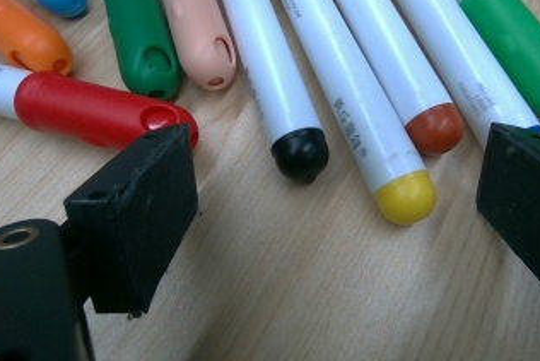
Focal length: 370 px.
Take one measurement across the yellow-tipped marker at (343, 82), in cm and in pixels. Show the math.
Physical span ≈ 1.5 cm
Opposite edges: (324, 92), (372, 69)
Span in the image = √((372 - 324)² + (92 - 69)²) = 53 px
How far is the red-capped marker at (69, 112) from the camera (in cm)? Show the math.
Physical span ≈ 1.5 cm
Opposite edges: (64, 132), (78, 79)
Span in the image = √((78 - 64)² + (132 - 79)²) = 55 px
Depth = focal length × physical span / span in the image = 370 × 1.5 / 55 = 10.1 cm
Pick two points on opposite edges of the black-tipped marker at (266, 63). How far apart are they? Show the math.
Physical span ≈ 1.4 cm
Opposite edges: (246, 70), (291, 55)
Span in the image = √((291 - 246)² + (70 - 55)²) = 47 px
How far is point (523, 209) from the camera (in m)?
0.074
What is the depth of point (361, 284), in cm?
9.2
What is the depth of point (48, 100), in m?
0.097
